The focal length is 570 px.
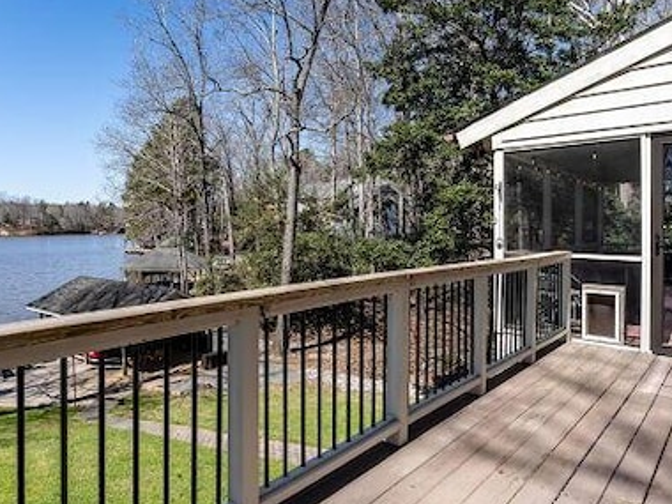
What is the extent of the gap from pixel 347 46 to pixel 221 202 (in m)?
12.2

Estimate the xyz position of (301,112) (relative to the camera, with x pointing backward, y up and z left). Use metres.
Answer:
(-15.61, 3.83, 0.99)

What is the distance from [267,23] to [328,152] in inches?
223

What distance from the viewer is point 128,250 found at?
3687 cm

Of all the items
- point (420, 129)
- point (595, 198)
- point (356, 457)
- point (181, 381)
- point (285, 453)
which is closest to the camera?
point (285, 453)

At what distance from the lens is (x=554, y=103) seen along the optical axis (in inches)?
235

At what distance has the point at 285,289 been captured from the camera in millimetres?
2175

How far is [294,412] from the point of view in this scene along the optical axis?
8854 mm

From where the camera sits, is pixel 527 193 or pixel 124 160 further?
pixel 124 160

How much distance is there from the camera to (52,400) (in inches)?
522

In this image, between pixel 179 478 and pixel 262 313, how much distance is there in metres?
5.68

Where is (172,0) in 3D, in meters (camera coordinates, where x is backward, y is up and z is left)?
(-16.75, 7.68, 5.00)

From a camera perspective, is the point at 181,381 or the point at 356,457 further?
the point at 181,381

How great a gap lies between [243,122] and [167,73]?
4.41m

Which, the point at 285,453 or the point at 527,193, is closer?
the point at 285,453

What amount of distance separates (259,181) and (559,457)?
18683 millimetres

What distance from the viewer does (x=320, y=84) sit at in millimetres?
17333

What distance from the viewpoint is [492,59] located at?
10.9m

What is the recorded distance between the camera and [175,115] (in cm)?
1861

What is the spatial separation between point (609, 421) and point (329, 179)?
18257mm

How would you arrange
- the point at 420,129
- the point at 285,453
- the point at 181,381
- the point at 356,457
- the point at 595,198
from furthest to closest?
1. the point at 181,381
2. the point at 420,129
3. the point at 595,198
4. the point at 356,457
5. the point at 285,453

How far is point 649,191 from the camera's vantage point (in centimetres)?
543

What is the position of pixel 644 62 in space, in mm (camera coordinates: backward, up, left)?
(-5488, 1675, -2663)
